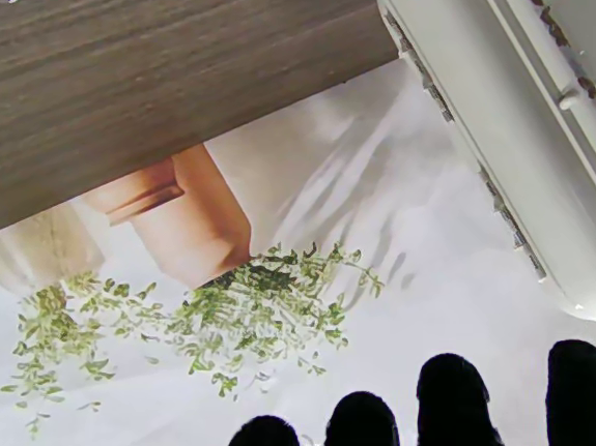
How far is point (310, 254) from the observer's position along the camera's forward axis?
1.666 ft

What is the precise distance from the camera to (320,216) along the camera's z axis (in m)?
0.52

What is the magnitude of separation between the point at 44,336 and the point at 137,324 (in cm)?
6.7

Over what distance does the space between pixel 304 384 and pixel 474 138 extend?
27.4cm

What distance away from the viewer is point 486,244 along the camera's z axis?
0.52 metres

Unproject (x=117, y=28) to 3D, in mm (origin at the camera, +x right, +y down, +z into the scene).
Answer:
(-94, -105, 347)

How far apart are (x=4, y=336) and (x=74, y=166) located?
14.4 cm

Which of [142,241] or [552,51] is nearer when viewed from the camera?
[552,51]

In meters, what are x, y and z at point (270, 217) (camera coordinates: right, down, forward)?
(-0.021, -0.003, 0.516)

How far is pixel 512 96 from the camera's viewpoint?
0.29 m

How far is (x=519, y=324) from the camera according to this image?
503 millimetres

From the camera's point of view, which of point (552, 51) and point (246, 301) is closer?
point (552, 51)

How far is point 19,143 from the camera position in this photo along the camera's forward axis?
408mm

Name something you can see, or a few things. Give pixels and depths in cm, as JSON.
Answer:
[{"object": "suitcase", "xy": [589, 153], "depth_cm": 27.2}]

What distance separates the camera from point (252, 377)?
485 mm

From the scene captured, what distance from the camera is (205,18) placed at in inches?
14.49

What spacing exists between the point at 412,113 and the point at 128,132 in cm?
24.6
